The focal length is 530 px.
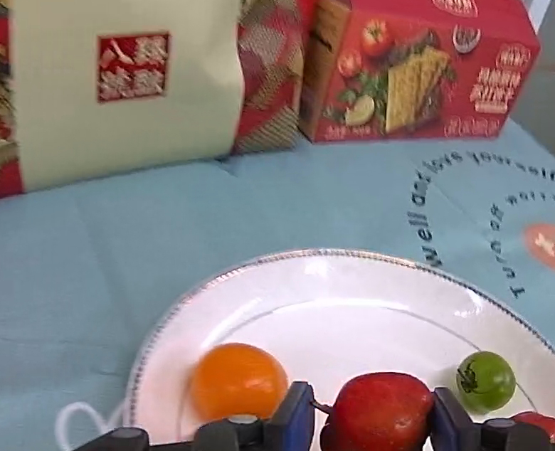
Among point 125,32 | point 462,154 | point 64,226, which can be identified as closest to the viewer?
point 125,32

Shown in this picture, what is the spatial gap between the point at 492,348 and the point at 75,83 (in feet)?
0.85

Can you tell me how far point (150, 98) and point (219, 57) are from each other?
0.05 metres

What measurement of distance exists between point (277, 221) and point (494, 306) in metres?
0.14

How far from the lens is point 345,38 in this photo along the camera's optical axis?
1.139ft

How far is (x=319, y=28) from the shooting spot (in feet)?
1.20

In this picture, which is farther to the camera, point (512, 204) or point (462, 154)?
point (462, 154)

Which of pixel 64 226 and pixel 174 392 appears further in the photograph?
pixel 64 226

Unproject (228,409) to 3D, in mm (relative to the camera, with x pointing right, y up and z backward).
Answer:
(-19, -65, -181)

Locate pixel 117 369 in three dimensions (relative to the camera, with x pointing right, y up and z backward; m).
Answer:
(-0.071, -0.060, -0.216)

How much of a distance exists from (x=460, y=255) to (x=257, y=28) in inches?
7.71

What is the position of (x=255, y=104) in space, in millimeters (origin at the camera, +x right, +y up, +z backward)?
(-15, 77, -334)

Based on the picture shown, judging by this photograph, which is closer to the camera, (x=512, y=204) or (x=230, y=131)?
(x=230, y=131)

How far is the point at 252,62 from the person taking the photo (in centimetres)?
31.8

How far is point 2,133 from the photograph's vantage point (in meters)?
0.26

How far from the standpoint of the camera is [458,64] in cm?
40.9

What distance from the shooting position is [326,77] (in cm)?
36.7

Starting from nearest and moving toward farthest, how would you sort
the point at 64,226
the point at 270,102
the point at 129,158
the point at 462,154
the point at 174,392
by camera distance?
the point at 174,392 → the point at 64,226 → the point at 129,158 → the point at 270,102 → the point at 462,154

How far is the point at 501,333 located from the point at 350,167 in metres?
0.18

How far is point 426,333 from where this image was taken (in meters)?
0.25

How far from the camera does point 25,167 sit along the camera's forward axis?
0.28 metres

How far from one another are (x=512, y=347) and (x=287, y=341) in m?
0.11

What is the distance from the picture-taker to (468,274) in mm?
314
